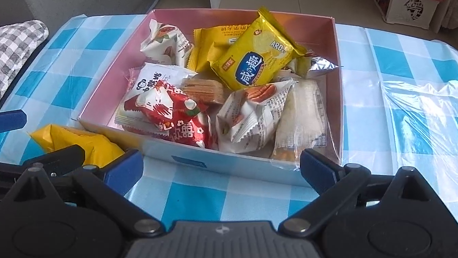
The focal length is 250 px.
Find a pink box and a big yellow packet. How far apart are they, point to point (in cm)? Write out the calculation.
Pink box: pixel (315, 32), depth ≈ 30.9 cm
Big yellow packet: pixel (264, 49), depth ≈ 25.0 cm
Offset across the image ≈ 8.7 cm
Depth offset = 30.9 - 25.0 = 5.9 cm
Distance = sqrt(offset across the image^2 + depth offset^2) = sqrt(8.7^2 + 5.9^2) = 10.5 cm
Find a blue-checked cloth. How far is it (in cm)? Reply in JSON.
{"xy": [417, 107], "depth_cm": 24.3}
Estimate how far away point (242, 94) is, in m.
0.219
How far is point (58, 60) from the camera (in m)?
0.378
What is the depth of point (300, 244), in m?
0.049
